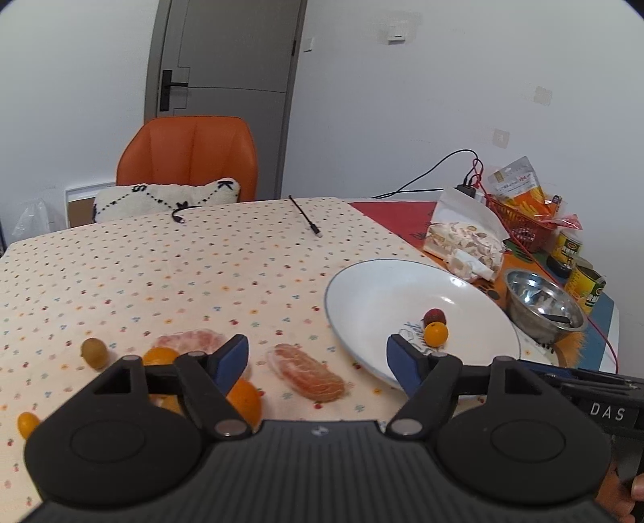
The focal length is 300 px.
[INFO] the steel bowl at pixel (543,306) z distance from camera (inches): 14
[INFO] nearest to cam (the peeled citrus segment at pixel (306,372)|the red basket at pixel (519,221)): peeled citrus segment
[INFO] the surface at (295,362) distance to camera (inches): 9
[INFO] the red basket at pixel (519,221) / the snack bag at pixel (463,241) distance (inches): 13
